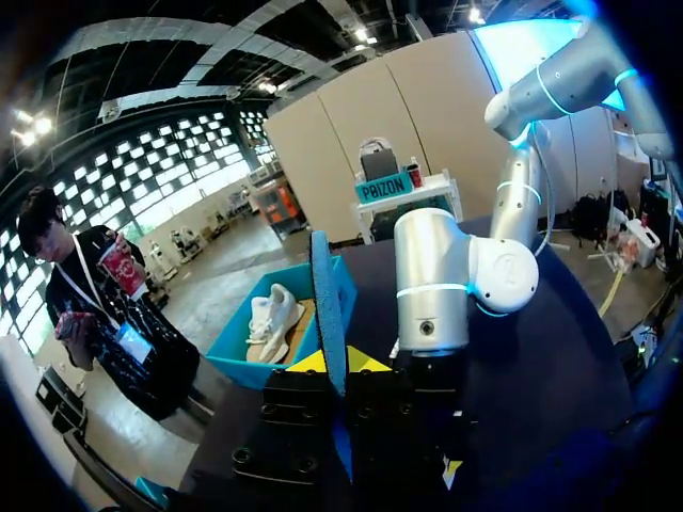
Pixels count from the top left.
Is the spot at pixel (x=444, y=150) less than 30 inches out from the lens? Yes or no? no
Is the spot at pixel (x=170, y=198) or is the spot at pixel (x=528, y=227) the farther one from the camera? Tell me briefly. That's the spot at pixel (x=170, y=198).
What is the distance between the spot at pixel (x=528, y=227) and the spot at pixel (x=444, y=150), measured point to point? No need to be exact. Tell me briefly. Estimated: 66 inches.
